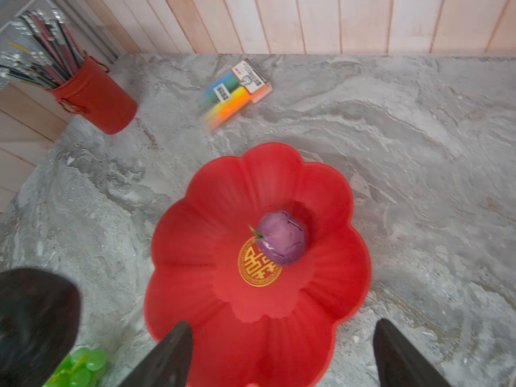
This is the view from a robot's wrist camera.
The estimated width of the small purple fruit is five centimetres.
The distance from the camera to the small purple fruit comes out to twenty-six centimetres.
In camera coordinates, the red scalloped fruit bowl has a depth of twenty-seven centimetres.
The distance of the small purple fruit at [281, 240] from the red scalloped fruit bowl at [265, 330] is about ten centimetres.
